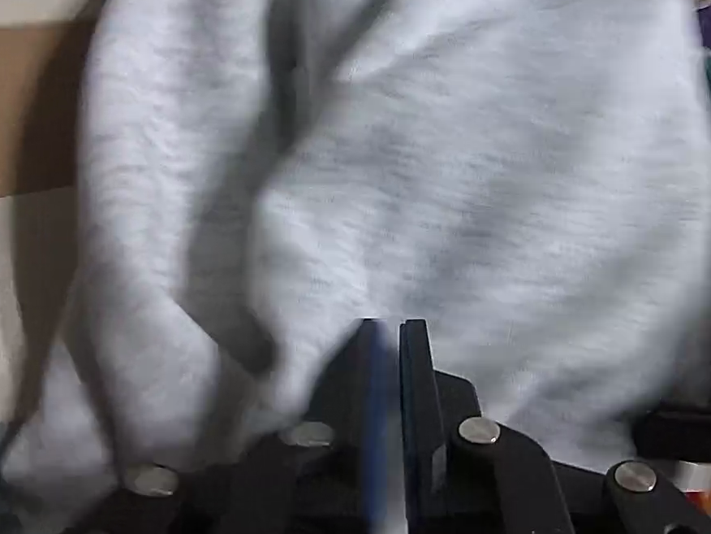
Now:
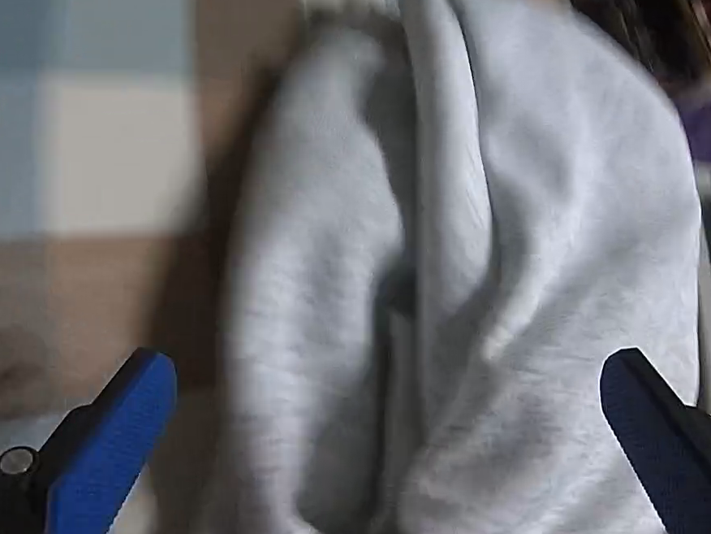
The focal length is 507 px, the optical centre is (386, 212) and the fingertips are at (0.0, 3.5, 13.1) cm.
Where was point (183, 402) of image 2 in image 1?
[62, 196]
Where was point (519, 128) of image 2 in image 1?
out of view
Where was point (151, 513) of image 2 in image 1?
[15, 350]
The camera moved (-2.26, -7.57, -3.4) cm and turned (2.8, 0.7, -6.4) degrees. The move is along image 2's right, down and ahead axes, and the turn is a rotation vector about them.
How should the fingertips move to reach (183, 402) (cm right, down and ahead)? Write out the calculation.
Match in image 1: (62, 196)
Lens distortion: too large to triangulate
Depth by eye ≈ 15.6 cm
Right of the camera ≈ -7.0 cm
Down from the camera ≈ 6.5 cm
From the fingertips = (right, down, depth) − fingertips = (-7.0, 6.5, 15.6) − (0.0, 3.5, 13.1) = (-7.0, 3.0, 2.5) cm
If I closed now, would that point be between the fingertips? no
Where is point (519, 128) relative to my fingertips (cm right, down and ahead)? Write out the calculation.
Match in image 1: out of view, so can't triangulate
Depth by eye ≈ 18.8 cm
Right of the camera ≈ 5.1 cm
Down from the camera ≈ -3.3 cm
From the fingertips = (right, down, depth) − fingertips = (5.1, -3.3, 18.8) − (0.0, 3.5, 13.1) = (5.1, -6.8, 5.7) cm
If I closed now, would that point be between the fingertips? no
